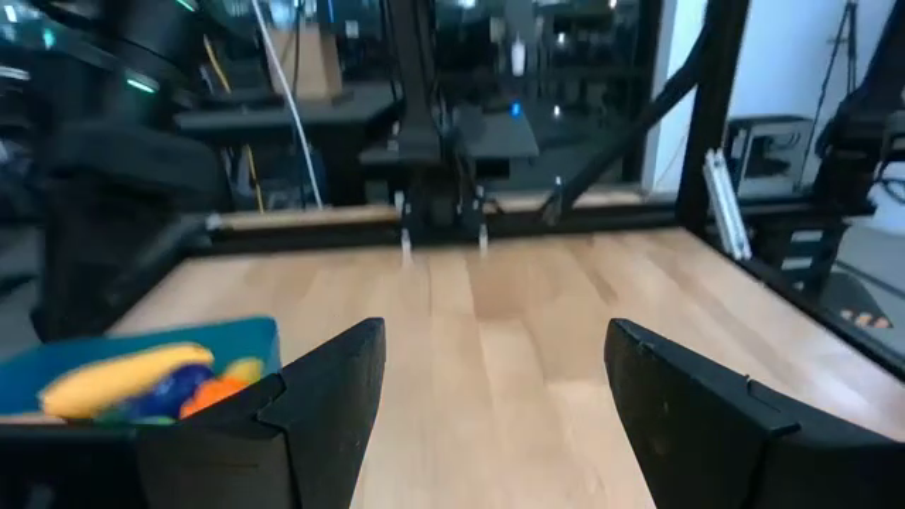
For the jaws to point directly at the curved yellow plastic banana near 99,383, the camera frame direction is down.
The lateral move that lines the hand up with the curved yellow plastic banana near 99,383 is 25cm left.
